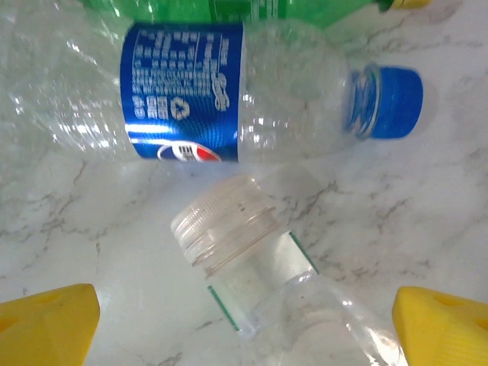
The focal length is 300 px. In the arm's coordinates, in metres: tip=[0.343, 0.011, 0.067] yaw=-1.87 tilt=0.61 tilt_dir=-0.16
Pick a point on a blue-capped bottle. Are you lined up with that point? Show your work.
Blue-capped bottle: pixel (229, 99)
Spot straight below the gripper: (251, 289)
Error right in the picture: about -0.006 m
Error up in the picture: about 0.066 m
Picture right, in the arm's axes = (cos(yaw), sin(yaw)) = (cos(-1.87), sin(-1.87)) = (-0.295, -0.956)
Picture up, in the arm's axes = (-sin(yaw), cos(yaw)) = (0.956, -0.295)
Move = error right * picture right + error up * picture up = -0.006 * (-0.295, -0.956) + 0.066 * (0.956, -0.295) = (0.065, -0.014) m
Goal = tip + move = (0.343, 0.011) + (0.065, -0.014) = (0.408, -0.003) m
Distance to move = sqrt(0.065^2 + (-0.014)^2) = 0.066 m
Lined up (within 0.02 m)? 0.066 >= 0.02, so no
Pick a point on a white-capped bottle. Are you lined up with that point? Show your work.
White-capped bottle: pixel (252, 259)
Spot straight below the gripper: (251, 289)
Error right in the picture: about 0.000 m
Error up in the picture: about 0.010 m
Picture right, in the arm's axes = (cos(yaw), sin(yaw)) = (cos(-1.87), sin(-1.87)) = (-0.295, -0.956)
Picture up, in the arm's axes = (-sin(yaw), cos(yaw)) = (0.956, -0.295)
Move = error right * picture right + error up * picture up = 0.000 * (-0.295, -0.956) + 0.010 * (0.956, -0.295) = (0.010, -0.003) m
Goal = tip + move = (0.343, 0.011) + (0.010, -0.003) = (0.353, 0.008) m
Distance to move = sqrt(0.010^2 + (-0.003)^2) = 0.010 m
Lined up (within 0.02 m)? 0.010 < 0.02, so yes
